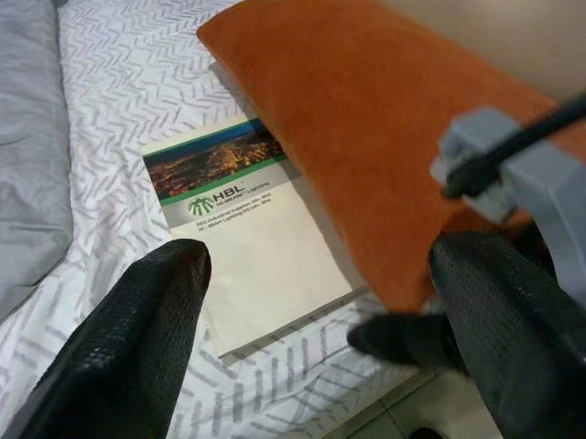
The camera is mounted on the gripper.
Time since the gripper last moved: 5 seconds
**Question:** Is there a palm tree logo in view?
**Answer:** Yes, a green one.

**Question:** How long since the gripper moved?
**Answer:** 5 seconds

**Question:** camera to the booklet near (248, 230) distance pls
In meters, please. Number only.
**Answer:** 0.366

**Question:** Who is nearer to the camera, the spot at pixel (370, 120) or the spot at pixel (298, 70)?
**Answer:** spot at pixel (370, 120)

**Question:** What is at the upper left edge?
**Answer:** It is a piece of grey quilted fabric, like a blanket.

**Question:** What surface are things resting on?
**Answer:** They are on a white sheet with a grey dashed pattern, which looks like a bed.

